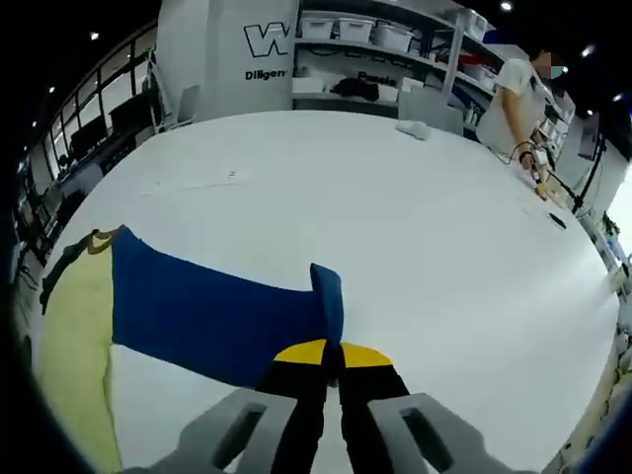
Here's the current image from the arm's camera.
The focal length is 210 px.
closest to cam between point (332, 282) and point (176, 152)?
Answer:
Point (332, 282).
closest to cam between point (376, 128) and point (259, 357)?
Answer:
Point (259, 357).
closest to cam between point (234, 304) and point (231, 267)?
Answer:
Point (234, 304).
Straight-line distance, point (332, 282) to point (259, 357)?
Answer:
0.090 m.
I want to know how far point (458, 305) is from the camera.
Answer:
0.199 m.
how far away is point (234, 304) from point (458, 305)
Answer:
0.243 m.
